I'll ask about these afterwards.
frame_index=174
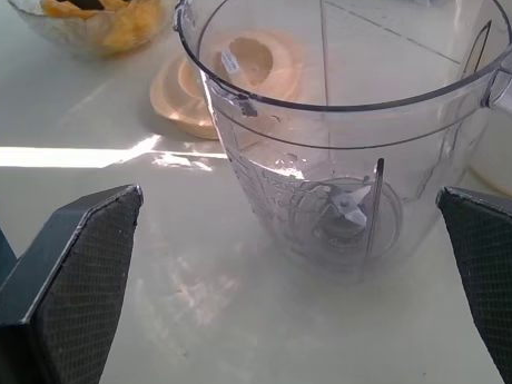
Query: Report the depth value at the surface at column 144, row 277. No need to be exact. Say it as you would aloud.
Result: thirty-one centimetres
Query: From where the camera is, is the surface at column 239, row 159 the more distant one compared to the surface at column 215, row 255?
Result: no
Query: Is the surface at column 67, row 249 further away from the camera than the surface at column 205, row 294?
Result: no
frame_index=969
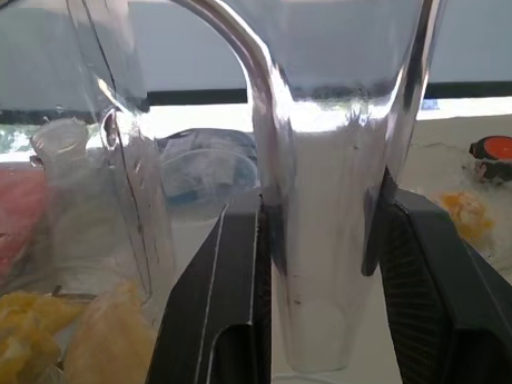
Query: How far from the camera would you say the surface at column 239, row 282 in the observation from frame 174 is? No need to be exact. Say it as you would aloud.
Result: thirty centimetres
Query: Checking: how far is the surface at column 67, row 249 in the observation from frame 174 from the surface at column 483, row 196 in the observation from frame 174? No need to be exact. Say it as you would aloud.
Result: eight centimetres
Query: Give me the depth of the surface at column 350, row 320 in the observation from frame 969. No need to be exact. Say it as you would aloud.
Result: eleven centimetres
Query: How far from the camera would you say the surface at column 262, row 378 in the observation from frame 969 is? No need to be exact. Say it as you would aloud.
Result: seven centimetres
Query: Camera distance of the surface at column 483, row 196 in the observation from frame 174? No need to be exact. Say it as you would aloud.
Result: nine centimetres
